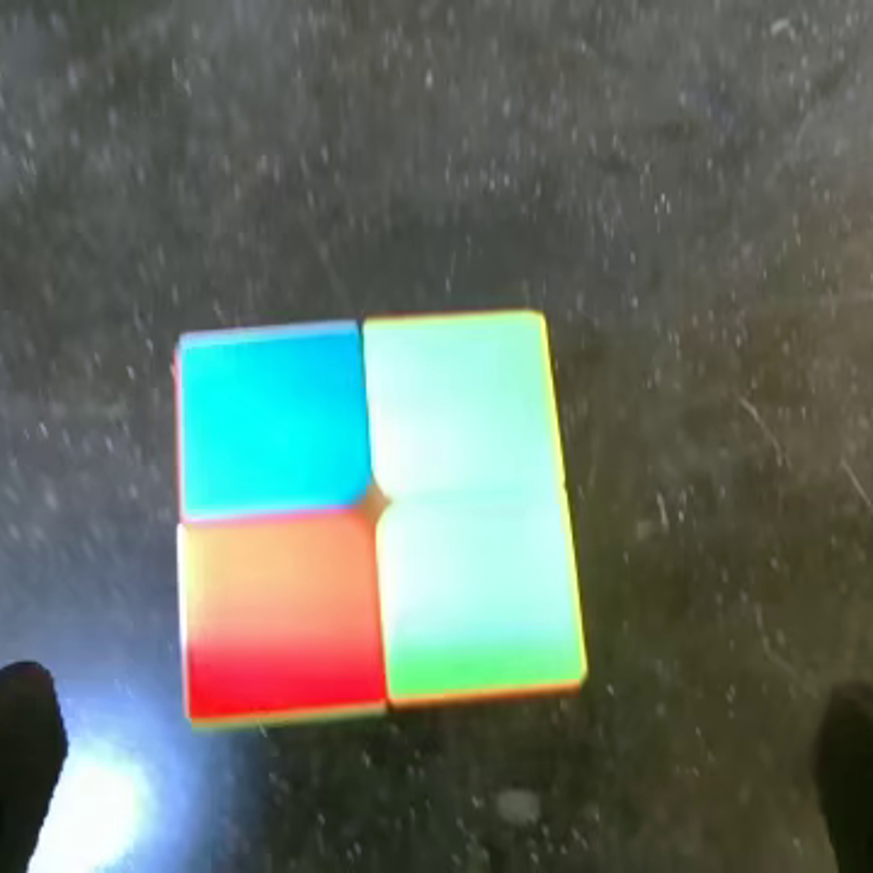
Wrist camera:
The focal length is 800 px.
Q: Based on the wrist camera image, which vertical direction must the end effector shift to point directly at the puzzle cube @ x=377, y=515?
up
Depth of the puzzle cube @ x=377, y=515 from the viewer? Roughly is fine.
10 centimetres
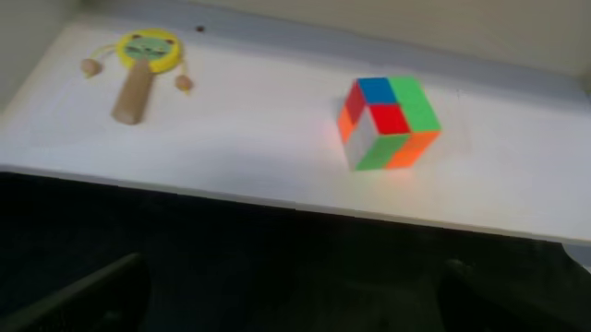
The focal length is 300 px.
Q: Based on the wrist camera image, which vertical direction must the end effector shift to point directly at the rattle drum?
up
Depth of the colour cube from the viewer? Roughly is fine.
20 centimetres
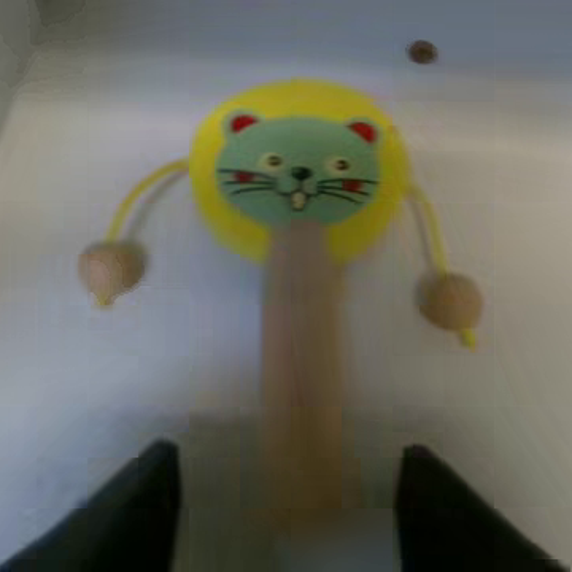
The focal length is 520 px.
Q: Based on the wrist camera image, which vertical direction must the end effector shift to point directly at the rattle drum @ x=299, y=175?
up
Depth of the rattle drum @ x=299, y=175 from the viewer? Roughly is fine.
12 centimetres
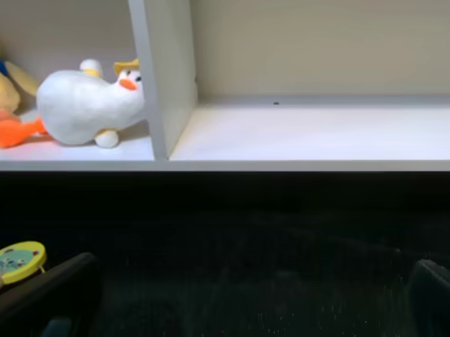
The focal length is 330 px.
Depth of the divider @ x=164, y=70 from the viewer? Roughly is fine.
31 centimetres
